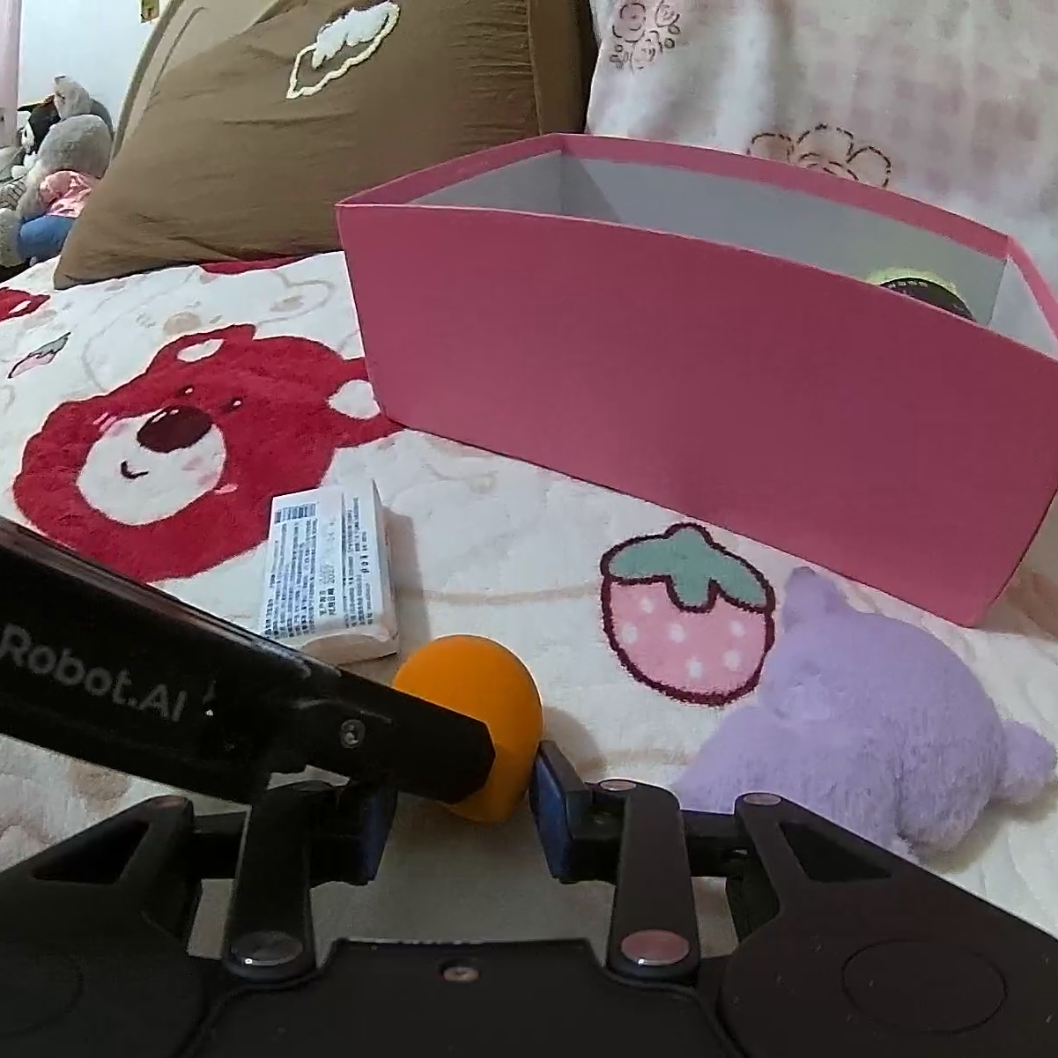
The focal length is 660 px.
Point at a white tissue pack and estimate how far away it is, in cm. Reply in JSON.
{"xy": [329, 598], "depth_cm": 19.9}
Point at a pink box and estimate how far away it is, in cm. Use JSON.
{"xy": [666, 323], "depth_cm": 19.0}
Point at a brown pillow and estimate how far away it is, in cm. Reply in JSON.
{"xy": [231, 168], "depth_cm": 49.6}
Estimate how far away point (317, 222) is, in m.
0.486
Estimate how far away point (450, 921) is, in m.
0.143
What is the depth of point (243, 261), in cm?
53.0
